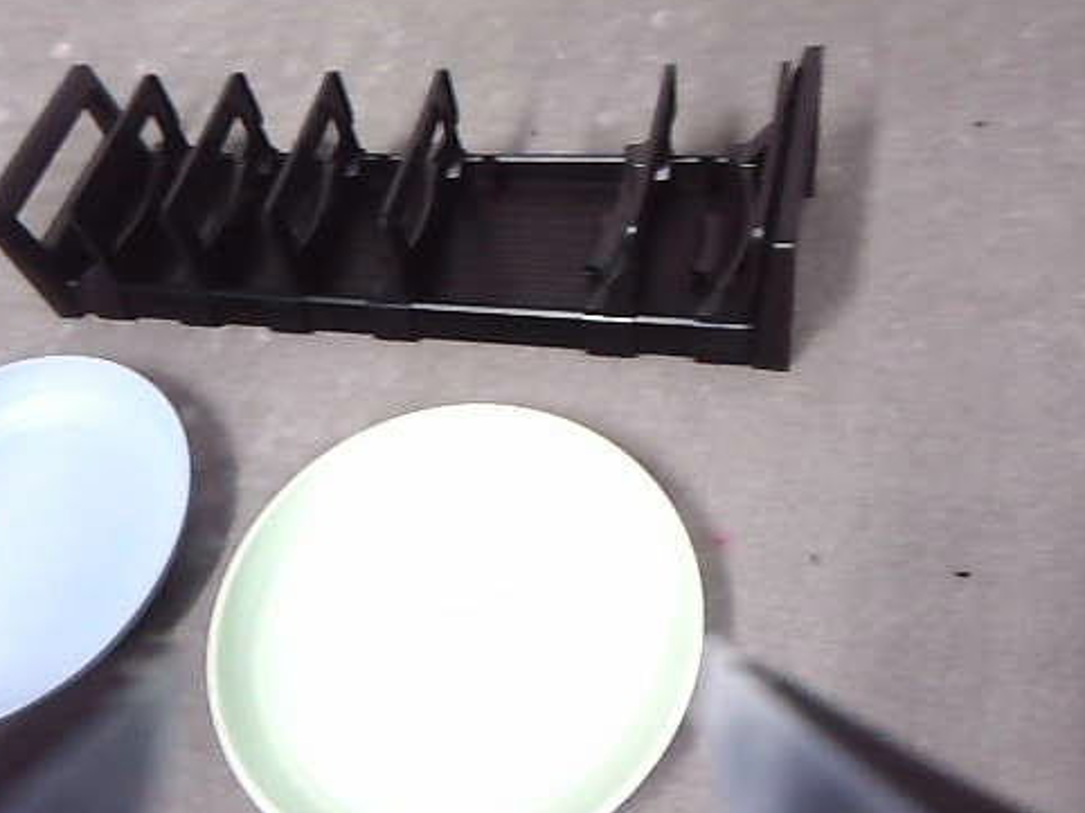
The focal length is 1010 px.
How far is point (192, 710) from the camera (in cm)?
43.1
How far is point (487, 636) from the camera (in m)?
0.417
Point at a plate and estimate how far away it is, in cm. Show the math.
Position in the image: (453, 663)
Edges: (210, 642), (698, 642)
Span in pixels = 698 - 210 = 488 px
True span ~ 20.2 cm
Distance = focal length * true span / span in pixels = 1010 * 20.2 / 488 = 41.8 cm
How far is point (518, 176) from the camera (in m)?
0.534
